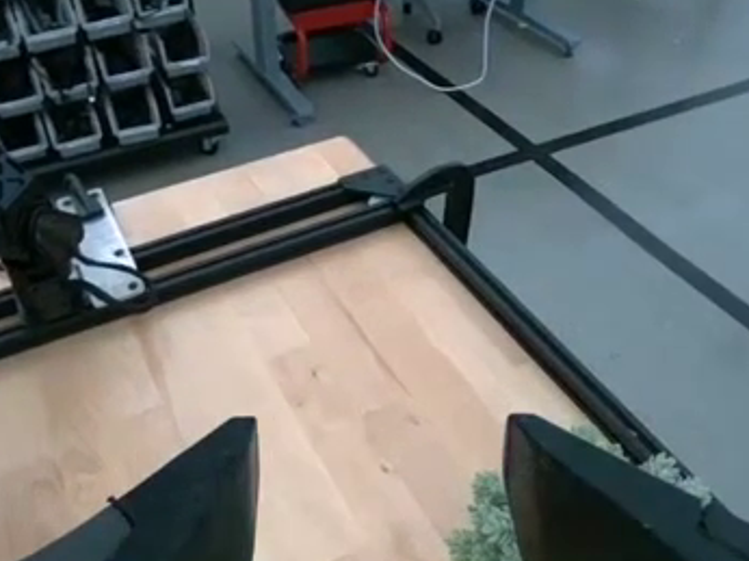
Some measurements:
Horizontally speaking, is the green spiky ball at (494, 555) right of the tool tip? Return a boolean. true
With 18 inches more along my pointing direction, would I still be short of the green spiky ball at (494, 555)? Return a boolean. false
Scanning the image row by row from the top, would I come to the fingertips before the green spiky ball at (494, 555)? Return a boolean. true
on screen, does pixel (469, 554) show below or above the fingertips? below
